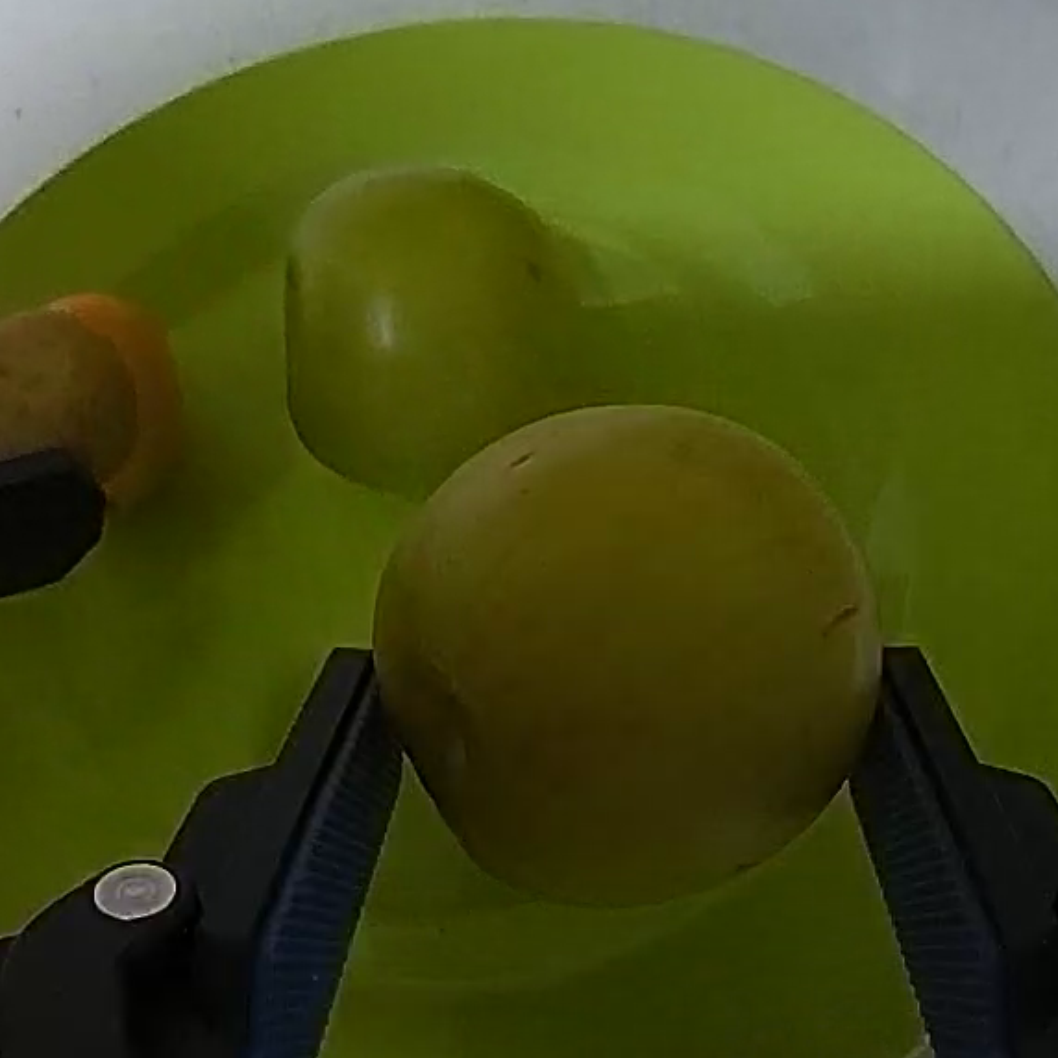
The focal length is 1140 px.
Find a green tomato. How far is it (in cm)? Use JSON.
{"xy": [437, 307], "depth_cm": 15.9}
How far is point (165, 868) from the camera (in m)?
0.077
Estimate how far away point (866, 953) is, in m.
0.130
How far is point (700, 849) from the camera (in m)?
0.093
